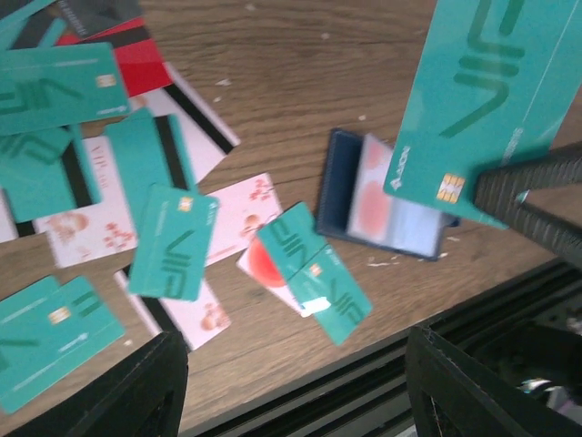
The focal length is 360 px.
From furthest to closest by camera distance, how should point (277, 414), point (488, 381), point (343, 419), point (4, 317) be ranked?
1. point (343, 419)
2. point (277, 414)
3. point (4, 317)
4. point (488, 381)

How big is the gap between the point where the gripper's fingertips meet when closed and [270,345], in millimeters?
234

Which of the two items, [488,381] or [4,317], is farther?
[4,317]

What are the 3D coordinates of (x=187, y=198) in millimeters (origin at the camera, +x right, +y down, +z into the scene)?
(-86, -19, 286)

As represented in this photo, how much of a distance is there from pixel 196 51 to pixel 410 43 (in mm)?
236

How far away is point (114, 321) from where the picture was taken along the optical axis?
26.3 cm

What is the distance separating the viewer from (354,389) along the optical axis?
0.353m

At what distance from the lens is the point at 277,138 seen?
32.1cm

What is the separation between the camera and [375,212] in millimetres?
343

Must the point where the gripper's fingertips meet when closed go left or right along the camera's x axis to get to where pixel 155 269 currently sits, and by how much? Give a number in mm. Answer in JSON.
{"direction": "left", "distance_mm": 108}

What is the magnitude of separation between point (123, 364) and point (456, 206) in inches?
5.20

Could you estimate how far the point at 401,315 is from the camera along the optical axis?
377mm

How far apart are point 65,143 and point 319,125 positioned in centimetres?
20.9

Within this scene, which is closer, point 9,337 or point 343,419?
point 9,337

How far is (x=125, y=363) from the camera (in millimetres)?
72

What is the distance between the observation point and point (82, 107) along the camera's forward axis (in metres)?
0.255

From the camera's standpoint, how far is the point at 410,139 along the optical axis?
143mm

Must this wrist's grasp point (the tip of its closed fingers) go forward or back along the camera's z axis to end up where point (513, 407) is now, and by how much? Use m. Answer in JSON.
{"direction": "back", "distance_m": 0.039}

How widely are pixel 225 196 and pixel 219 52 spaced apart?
4.79 inches

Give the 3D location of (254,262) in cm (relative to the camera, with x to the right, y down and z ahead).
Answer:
(-3.5, 3.5, 30.9)

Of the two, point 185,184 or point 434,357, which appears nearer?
point 434,357

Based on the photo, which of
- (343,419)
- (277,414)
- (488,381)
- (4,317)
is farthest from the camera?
(343,419)

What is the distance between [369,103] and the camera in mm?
364

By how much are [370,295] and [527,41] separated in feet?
0.906

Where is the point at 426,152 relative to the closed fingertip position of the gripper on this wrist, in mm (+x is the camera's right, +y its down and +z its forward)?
(53, -63, 48)

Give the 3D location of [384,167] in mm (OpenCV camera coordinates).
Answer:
(88, -53, 350)

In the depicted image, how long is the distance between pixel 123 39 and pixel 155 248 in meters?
0.161
